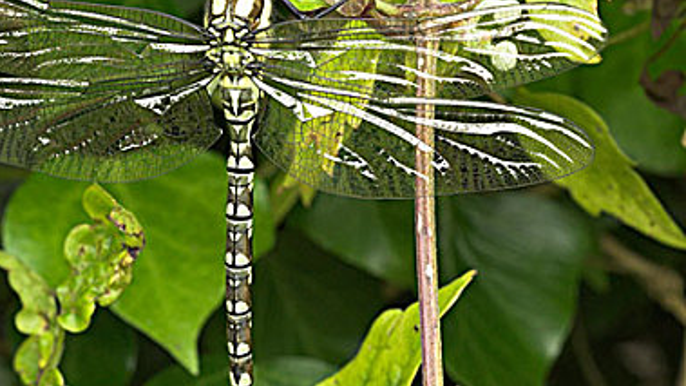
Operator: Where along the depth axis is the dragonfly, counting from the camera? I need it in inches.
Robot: 8.6
